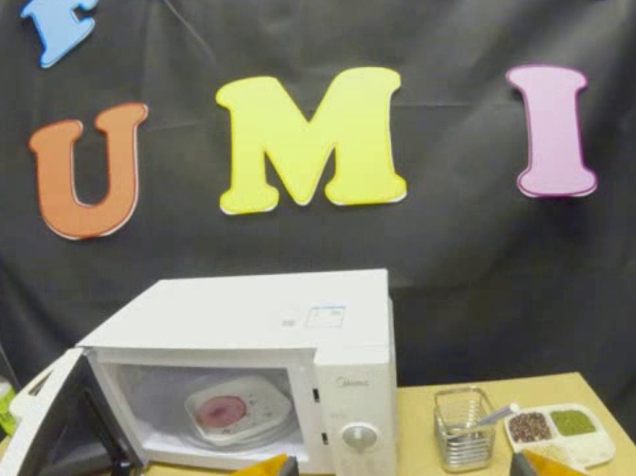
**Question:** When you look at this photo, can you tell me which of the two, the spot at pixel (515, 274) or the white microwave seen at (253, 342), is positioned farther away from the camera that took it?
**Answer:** spot at pixel (515, 274)

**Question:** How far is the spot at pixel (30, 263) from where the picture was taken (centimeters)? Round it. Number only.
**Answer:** 81

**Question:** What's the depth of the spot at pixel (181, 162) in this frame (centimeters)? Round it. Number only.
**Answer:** 74

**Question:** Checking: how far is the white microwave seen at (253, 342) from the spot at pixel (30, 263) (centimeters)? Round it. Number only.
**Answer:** 70

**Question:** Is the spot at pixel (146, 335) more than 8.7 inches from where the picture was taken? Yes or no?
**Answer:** yes

